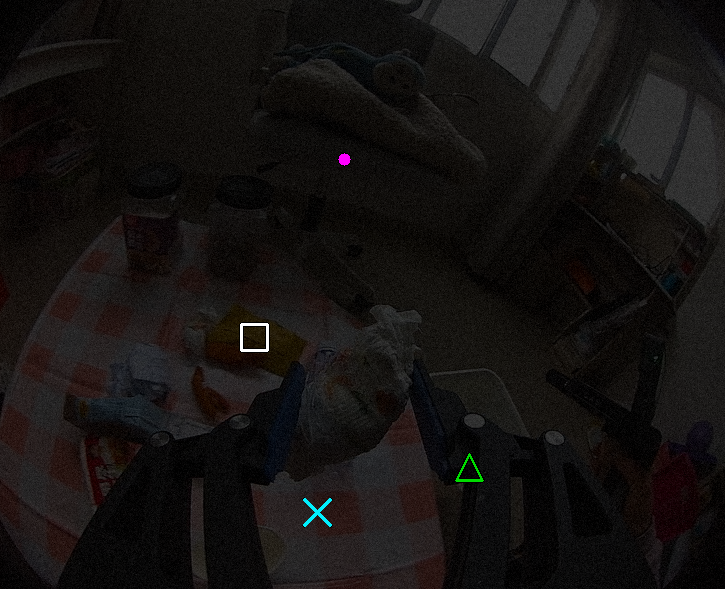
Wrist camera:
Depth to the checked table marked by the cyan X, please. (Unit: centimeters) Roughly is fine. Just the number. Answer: 24
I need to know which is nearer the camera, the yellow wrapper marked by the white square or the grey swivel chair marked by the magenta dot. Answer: yellow wrapper
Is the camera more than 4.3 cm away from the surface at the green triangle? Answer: yes
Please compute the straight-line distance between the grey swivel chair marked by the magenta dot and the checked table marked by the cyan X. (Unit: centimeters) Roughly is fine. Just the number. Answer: 53
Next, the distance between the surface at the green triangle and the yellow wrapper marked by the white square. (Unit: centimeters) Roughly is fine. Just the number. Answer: 34
